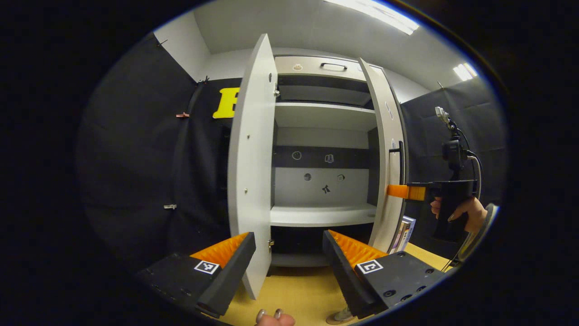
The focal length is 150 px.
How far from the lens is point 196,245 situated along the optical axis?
777 millimetres

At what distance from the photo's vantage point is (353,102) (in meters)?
0.668

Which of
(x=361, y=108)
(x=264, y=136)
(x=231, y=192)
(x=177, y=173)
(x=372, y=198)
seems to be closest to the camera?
(x=231, y=192)

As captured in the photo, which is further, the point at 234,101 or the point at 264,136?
the point at 234,101

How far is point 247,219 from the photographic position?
21.6cm

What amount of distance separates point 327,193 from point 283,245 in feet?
1.180

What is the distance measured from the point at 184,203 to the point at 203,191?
0.636ft

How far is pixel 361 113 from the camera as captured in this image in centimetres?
48.1

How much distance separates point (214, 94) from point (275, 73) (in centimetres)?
79.9

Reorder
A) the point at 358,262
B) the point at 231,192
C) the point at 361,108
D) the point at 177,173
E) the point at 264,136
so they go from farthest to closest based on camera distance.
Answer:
the point at 177,173 > the point at 361,108 > the point at 264,136 > the point at 231,192 > the point at 358,262

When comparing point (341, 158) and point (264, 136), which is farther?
point (341, 158)

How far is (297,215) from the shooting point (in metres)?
0.504

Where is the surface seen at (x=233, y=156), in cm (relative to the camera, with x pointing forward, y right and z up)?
(18.6, -7.6, 1.3)

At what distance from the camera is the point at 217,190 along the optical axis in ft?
2.956

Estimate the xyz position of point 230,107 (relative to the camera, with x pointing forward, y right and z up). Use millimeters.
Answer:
(938, -435, 486)

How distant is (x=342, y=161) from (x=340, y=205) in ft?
0.835

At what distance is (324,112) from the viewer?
1.670ft

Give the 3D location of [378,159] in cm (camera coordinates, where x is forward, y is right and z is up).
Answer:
(59.0, 42.5, 2.9)

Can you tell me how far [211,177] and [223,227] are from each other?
0.418 metres

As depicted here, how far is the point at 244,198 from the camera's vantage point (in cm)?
20.7

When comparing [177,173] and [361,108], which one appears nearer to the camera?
[361,108]

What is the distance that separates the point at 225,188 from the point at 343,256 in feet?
3.159

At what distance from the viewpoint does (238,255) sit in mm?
92
